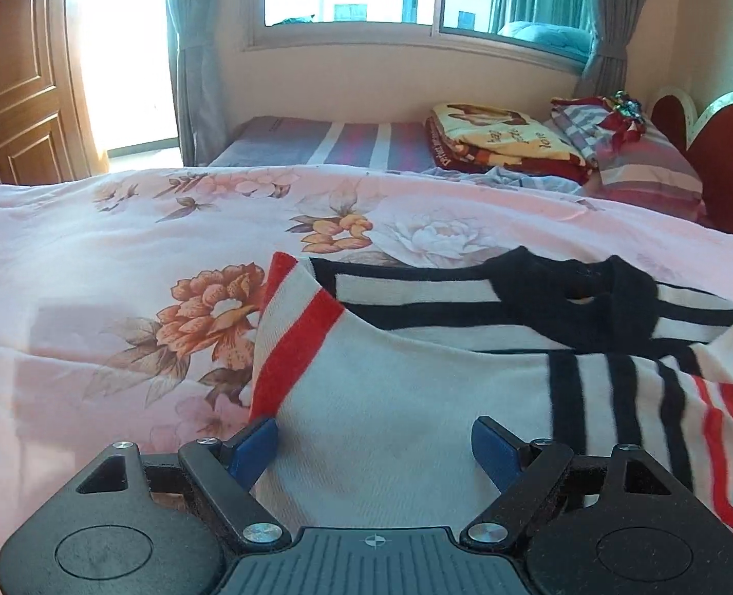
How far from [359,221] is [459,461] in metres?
0.223

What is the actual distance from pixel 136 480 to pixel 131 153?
10.435 feet

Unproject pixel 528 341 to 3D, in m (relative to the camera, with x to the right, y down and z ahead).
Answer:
(0.097, 0.025, 0.215)

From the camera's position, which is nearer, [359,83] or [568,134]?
[568,134]

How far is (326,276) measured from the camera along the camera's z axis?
0.232m

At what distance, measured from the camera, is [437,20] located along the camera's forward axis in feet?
4.626

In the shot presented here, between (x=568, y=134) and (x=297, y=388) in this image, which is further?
(x=568, y=134)

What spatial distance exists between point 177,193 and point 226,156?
103.5 cm

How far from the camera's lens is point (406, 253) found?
286 mm

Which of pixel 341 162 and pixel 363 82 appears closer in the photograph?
pixel 341 162

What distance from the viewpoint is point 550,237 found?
1.024 feet

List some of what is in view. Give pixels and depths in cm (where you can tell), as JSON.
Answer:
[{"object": "striped pillow", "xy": [642, 154], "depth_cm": 96.8}, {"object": "folded blanket", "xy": [499, 139], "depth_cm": 112.1}, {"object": "pink floral bedcover", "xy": [93, 262], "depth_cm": 28.1}, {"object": "wooden door", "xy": [11, 88]}, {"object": "striped sweater", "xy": [401, 385], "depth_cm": 18.3}]

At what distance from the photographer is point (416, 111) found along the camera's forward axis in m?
1.605

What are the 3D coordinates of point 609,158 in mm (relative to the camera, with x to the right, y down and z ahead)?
(802, -484, 1037)

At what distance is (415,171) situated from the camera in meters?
1.146

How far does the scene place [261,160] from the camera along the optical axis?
3.964 feet

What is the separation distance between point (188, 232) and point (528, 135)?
1.220 m

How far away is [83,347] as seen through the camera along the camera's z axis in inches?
8.23
